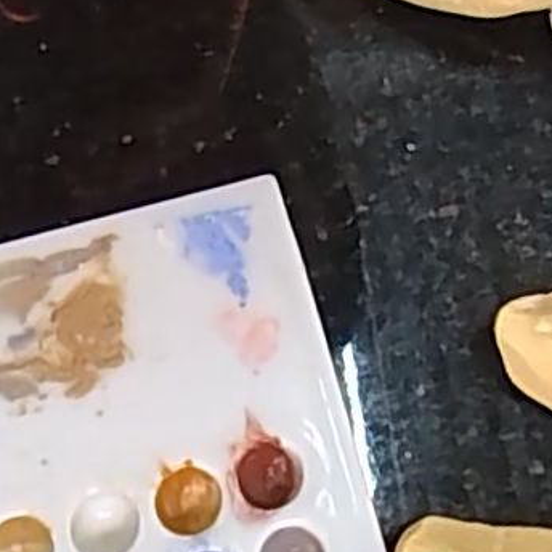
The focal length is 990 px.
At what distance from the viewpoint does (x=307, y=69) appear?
19.8cm

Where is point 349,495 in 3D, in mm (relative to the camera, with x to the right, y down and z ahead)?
(12, 35, 166)

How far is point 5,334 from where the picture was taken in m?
0.171

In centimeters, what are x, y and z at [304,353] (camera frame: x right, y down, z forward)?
(0.5, 1.3, 17.2)

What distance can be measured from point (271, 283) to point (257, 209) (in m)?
0.014

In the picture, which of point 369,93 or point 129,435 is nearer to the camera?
point 129,435

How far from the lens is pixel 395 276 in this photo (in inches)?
7.35

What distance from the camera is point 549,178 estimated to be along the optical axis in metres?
0.193

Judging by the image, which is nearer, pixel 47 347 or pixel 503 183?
pixel 47 347

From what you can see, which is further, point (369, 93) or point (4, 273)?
point (369, 93)

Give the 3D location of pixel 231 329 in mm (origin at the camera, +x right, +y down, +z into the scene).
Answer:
(-8, 9, 173)

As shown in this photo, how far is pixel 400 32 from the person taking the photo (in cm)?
20.1

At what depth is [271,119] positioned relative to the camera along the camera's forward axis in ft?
0.639

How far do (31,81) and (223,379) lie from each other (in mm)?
73

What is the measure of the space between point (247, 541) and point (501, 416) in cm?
5.1

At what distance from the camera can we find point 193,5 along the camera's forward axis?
0.659 ft

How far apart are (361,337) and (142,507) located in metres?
0.049

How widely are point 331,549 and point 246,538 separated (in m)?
0.014

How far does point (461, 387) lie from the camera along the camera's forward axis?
7.16 inches

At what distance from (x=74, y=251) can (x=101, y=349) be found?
0.059 feet

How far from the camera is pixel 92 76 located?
0.645 feet
